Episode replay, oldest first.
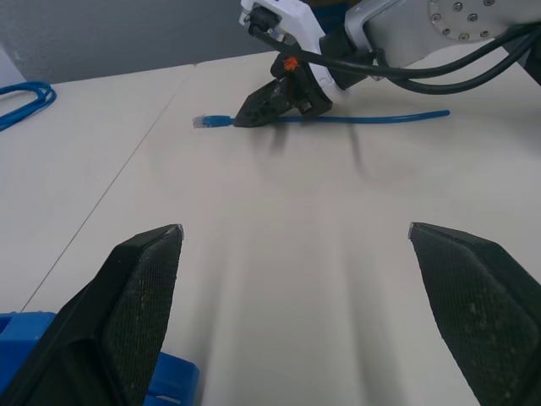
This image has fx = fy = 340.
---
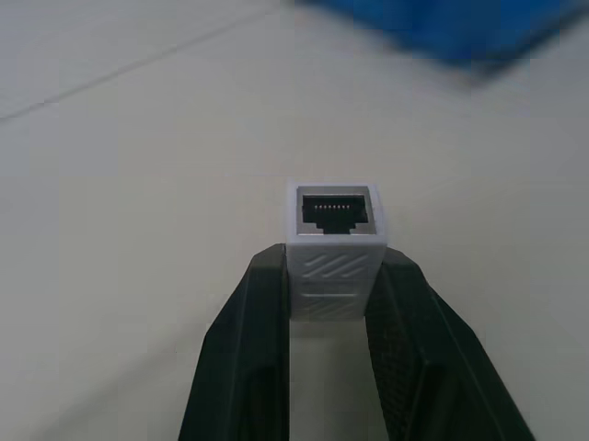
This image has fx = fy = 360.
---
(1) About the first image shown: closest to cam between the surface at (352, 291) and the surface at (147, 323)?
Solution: the surface at (147, 323)
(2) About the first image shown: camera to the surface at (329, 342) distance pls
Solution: 183mm
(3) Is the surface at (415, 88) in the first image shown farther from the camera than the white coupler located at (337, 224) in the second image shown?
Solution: yes
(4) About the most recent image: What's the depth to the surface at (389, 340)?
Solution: 69mm
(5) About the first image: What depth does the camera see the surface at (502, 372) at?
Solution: 63mm
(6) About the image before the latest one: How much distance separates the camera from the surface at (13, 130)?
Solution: 494mm
